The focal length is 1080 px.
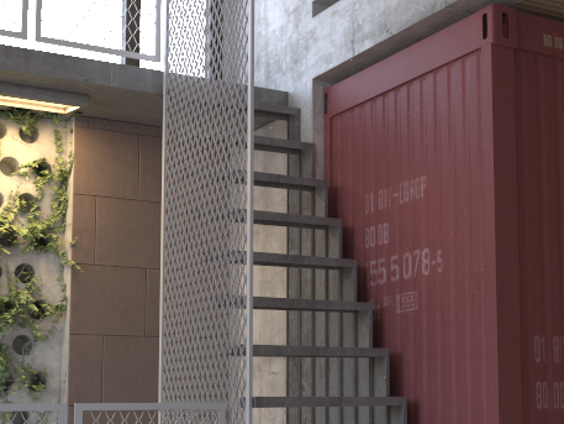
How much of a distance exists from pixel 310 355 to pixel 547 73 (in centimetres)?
212

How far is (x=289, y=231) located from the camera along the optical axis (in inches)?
306

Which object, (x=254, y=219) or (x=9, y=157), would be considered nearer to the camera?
(x=254, y=219)

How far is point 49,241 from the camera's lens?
8021 mm

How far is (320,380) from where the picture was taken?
283 inches

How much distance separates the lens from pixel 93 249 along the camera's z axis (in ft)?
26.1

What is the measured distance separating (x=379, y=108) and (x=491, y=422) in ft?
7.55

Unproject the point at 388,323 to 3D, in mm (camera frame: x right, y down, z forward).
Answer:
(665, 696, 6724)

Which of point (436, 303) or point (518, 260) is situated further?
point (436, 303)

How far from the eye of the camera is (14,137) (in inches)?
316

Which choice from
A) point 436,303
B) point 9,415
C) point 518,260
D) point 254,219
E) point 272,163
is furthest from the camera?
point 272,163

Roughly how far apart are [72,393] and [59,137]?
6.14 ft

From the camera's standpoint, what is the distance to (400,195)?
6729 millimetres

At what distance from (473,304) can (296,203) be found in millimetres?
2080

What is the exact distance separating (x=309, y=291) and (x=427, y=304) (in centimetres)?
127

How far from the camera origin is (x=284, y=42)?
809 cm

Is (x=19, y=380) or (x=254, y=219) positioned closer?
(x=254, y=219)

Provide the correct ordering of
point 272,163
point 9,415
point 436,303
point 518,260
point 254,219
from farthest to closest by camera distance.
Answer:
point 272,163 → point 9,415 → point 254,219 → point 436,303 → point 518,260

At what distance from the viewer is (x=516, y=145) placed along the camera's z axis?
236 inches

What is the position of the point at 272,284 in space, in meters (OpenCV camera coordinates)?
(-0.07, 0.54, 7.94)

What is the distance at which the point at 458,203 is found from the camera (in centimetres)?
616

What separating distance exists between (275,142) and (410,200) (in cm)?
122

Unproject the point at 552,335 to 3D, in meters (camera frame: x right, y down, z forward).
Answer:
(1.51, 0.69, 5.91)
